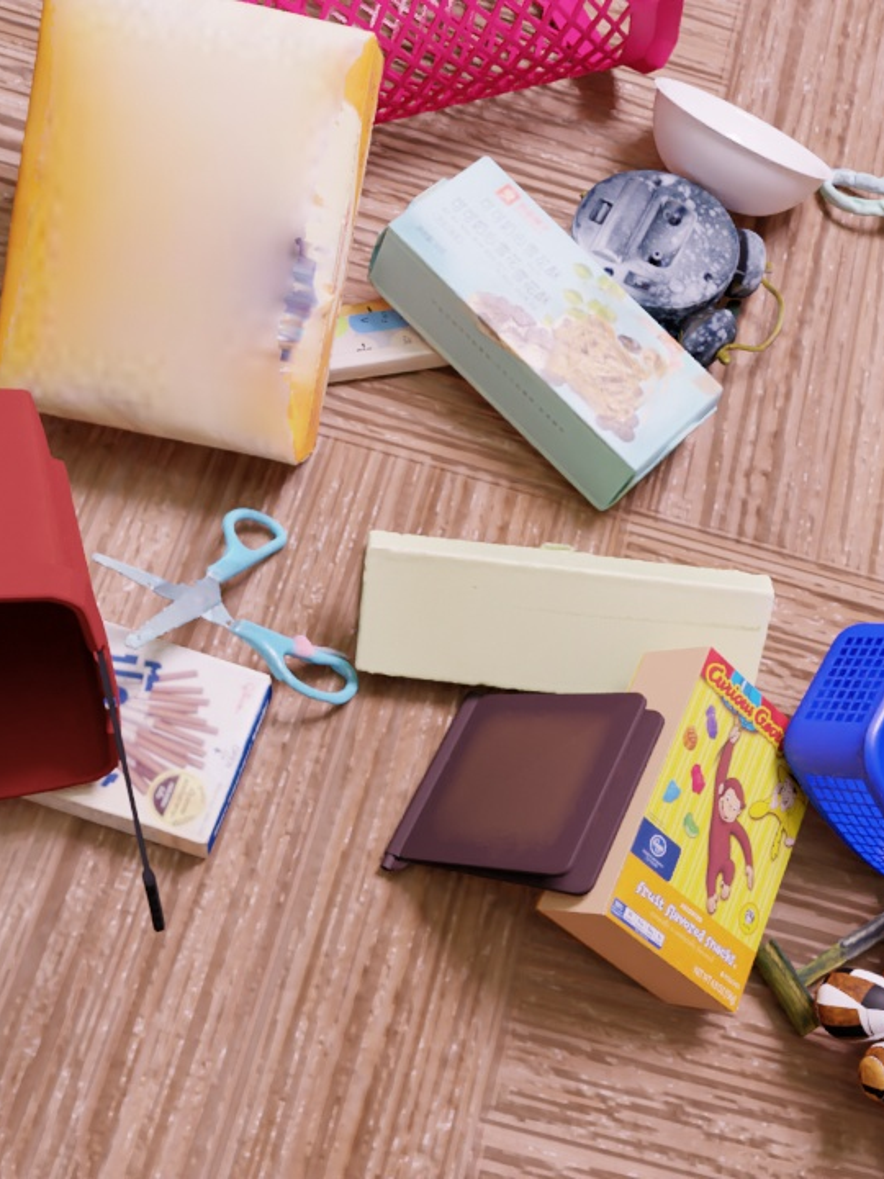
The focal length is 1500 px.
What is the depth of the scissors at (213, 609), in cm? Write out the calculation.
Opposite edges: (245, 507), (322, 702)
Physical size parallel to the image plane ≈ 9.4 cm
Apparent size = √((322 - 245)² + (702 - 507)²) = 210 px
Distance from the camera = focal length · physical size / apparent size = 1500 · 9.4 / 210 = 67.1 cm
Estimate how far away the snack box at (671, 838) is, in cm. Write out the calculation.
Opposite edges: (749, 681), (624, 974)
Physical size parallel to the image plane ≈ 13.7 cm
Apparent size = √((749 - 624)² + (974 - 681)²) = 319 px
Distance from the camera = focal length · physical size / apparent size = 1500 · 13.7 / 319 = 64.4 cm
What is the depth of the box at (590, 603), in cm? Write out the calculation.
Opposite edges: (358, 602), (766, 637)
Physical size parallel to the image plane ≈ 19.0 cm
Apparent size = √((766 - 358)² + (637 - 602)²) = 409 px
Distance from the camera = focal length · physical size / apparent size = 1500 · 19.0 / 409 = 69.7 cm
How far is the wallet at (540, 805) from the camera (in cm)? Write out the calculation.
Opposite edges: (383, 867), (661, 716)
Physical size parallel to the image plane ≈ 13.5 cm
Apparent size = √((661 - 383)² + (867 - 716)²) = 316 px
Distance from the camera = focal length · physical size / apparent size = 1500 · 13.5 / 316 = 64.1 cm
